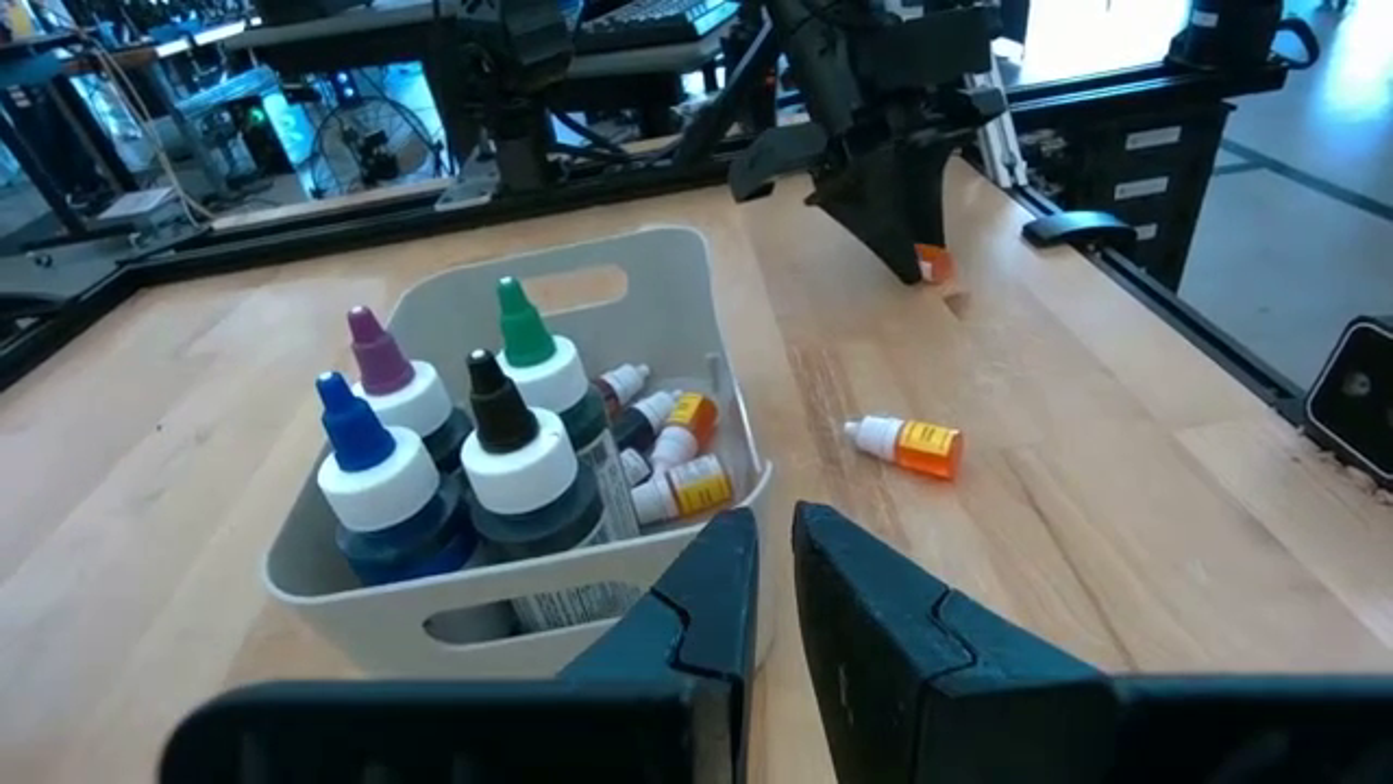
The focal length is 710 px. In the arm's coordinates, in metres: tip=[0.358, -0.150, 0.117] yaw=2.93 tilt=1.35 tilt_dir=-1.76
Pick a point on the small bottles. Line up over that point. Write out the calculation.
Small bottles: at (664, 445)
Spot straight below the gripper: below the picture
Offset right in the picture ≈ -0.038 m
Offset up in the picture ≈ 0.156 m
Picture right, in the arm's axes = (cos(yaw), sin(yaw)) = (cos(2.93), sin(2.93)) = (-0.978, 0.210)
Picture up, in the arm's axes = (-sin(yaw), cos(yaw)) = (-0.210, -0.978)
Move = offset right * picture right + offset up * picture up = -0.038 * (-0.978, 0.210) + 0.156 * (-0.210, -0.978) = (0.004, -0.161) m
Target = tip + move = (0.358, -0.150) + (0.004, -0.161) = (0.362, -0.311) m
Distance to move = sqrt(0.004^2 + (-0.161)^2) = 0.161 m
Already lined up (within 0.02 m)? 0.161 >= 0.02, so no
